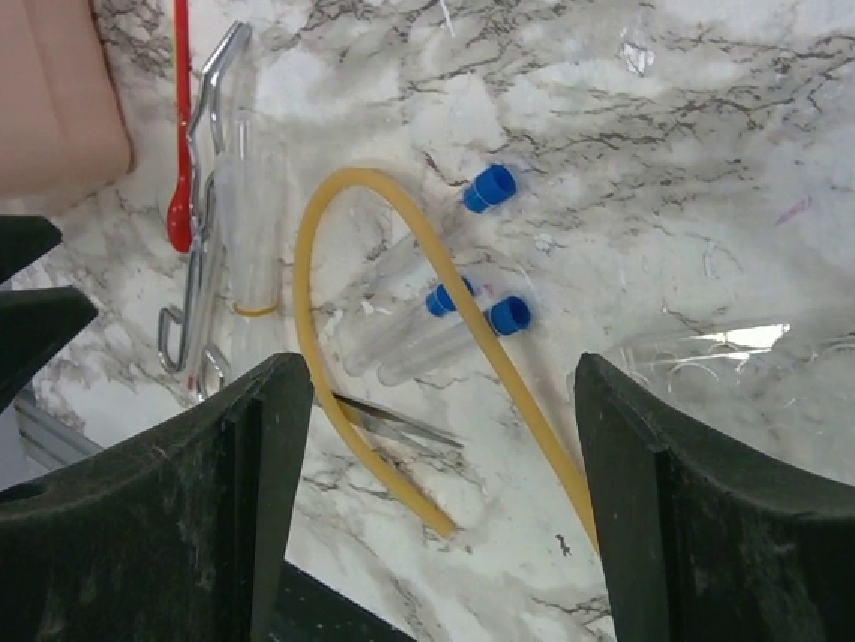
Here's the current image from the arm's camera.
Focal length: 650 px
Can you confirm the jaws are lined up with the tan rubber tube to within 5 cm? No
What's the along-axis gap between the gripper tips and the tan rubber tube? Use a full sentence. Projected onto the approach axis, the distance from the fingertips to the tan rubber tube comes to 13.0 cm.
